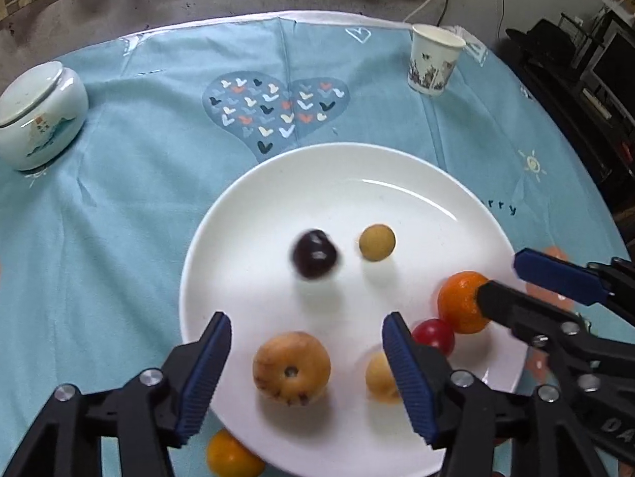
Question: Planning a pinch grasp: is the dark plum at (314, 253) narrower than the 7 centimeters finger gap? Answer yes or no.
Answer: yes

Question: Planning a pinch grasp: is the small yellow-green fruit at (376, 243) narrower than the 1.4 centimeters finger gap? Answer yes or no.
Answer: no

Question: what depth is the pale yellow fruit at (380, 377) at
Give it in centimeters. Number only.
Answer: 17.3

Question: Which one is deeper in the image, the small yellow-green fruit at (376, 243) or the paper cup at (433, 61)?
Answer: paper cup

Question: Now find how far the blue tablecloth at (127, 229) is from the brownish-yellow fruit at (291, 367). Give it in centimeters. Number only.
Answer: 17.6

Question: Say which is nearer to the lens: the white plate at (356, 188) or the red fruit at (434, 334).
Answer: red fruit

